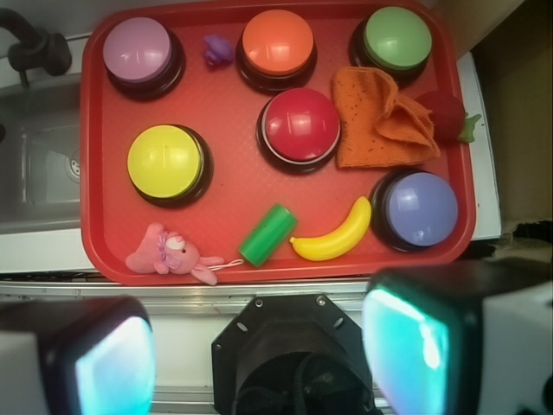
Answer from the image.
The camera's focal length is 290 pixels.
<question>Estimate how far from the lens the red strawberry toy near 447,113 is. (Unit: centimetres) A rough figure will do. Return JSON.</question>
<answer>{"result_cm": 27}</answer>
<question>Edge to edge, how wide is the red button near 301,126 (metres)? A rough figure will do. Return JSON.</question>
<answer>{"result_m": 0.07}</answer>
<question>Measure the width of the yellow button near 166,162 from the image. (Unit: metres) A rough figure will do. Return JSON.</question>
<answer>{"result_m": 0.07}</answer>
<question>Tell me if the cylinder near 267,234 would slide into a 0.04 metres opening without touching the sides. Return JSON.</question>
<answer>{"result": true}</answer>
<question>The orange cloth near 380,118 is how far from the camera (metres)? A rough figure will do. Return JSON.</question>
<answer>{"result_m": 0.28}</answer>
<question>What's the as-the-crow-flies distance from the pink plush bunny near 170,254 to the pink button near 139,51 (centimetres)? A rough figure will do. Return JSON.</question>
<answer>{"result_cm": 20}</answer>
